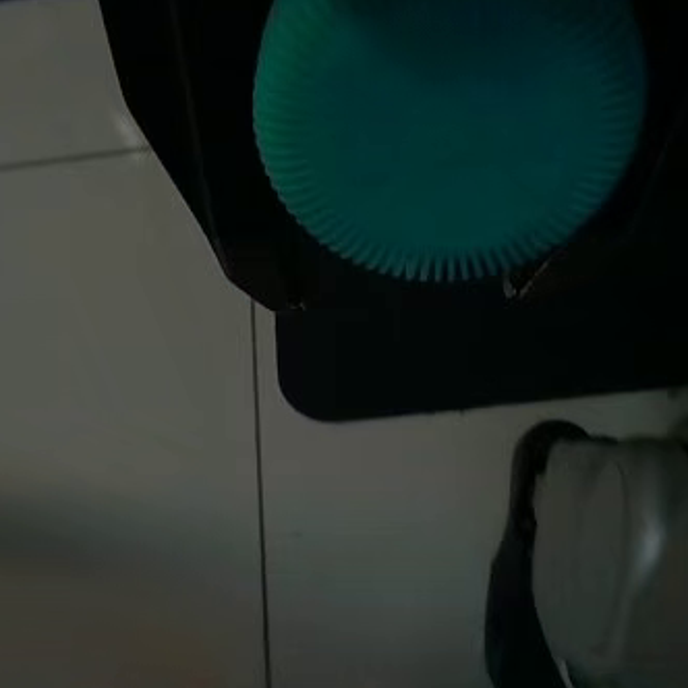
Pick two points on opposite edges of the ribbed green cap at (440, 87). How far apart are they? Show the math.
True size ~ 3.3 cm
Opposite edges: (255, 87), (647, 87)
Size in the image = 647 - 255 = 392 px
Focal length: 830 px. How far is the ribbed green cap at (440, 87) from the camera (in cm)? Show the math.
Distance = focal length * true size / size in the image = 830 * 3.3 / 392 = 7.0 cm
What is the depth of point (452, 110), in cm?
6.9
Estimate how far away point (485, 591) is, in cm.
58.4
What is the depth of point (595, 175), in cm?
7.3
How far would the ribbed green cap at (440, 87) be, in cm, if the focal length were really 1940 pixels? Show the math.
Distance = focal length * true size / size in the image = 1940 * 3.3 / 392 = 16.3 cm
